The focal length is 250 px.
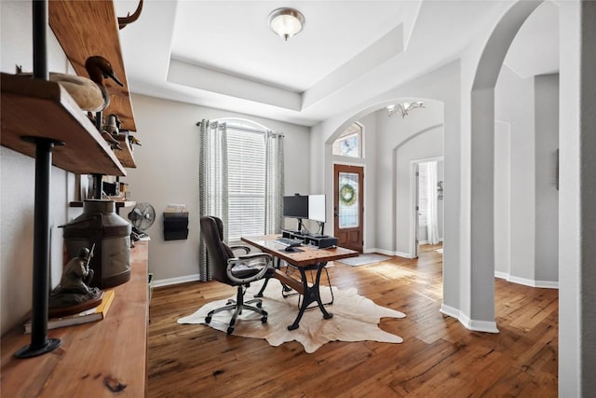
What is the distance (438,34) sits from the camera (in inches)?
92.3

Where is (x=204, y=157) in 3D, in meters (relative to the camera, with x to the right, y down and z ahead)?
(-1.52, -0.66, 3.98)

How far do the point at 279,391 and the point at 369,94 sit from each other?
3.63 m

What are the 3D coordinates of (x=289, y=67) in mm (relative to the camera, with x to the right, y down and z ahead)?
(-127, -1888, 3527)

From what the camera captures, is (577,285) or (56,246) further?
(577,285)

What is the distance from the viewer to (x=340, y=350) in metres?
2.12

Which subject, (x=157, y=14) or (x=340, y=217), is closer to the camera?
(x=157, y=14)

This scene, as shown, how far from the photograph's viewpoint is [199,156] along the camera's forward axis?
3996 millimetres

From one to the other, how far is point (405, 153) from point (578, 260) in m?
4.73

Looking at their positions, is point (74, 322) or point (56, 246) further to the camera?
point (56, 246)

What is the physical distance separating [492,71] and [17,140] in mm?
3317

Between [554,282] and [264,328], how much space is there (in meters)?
4.40

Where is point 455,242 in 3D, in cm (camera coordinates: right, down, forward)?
(177, 49, 275)

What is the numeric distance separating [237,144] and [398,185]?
3.82 metres

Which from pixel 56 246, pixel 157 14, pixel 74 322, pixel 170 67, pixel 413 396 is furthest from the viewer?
pixel 170 67

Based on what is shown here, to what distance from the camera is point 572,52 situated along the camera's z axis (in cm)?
131

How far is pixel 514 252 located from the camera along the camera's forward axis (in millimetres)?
4039

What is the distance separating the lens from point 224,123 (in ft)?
13.6

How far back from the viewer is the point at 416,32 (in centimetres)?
231

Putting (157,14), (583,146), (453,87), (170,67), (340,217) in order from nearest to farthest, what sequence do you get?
(583,146) → (157,14) → (453,87) → (170,67) → (340,217)

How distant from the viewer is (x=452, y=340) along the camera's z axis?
2.29m

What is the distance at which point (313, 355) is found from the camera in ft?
6.75

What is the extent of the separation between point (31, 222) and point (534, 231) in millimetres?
5494
